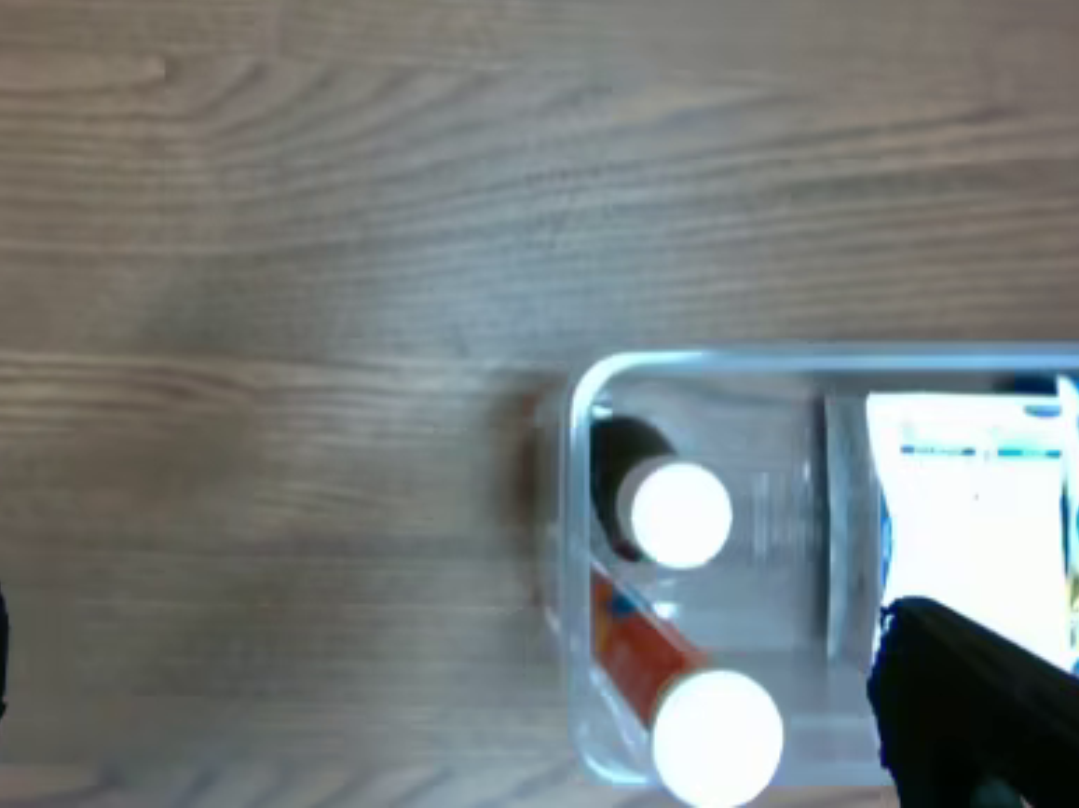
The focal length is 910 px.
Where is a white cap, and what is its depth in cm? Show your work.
Location: (717, 728)
Opposite edges: (652, 739), (781, 739)
Size in pixels = 781 - 652 = 129 px
True size ≈ 3.4 cm
Depth = focal length · true size / size in pixels = 910 · 3.4 / 129 = 24.0 cm
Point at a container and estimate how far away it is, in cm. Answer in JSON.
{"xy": [733, 401], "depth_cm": 38.1}
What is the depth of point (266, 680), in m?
0.357
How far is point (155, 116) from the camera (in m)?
0.369
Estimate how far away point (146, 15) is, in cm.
37.2
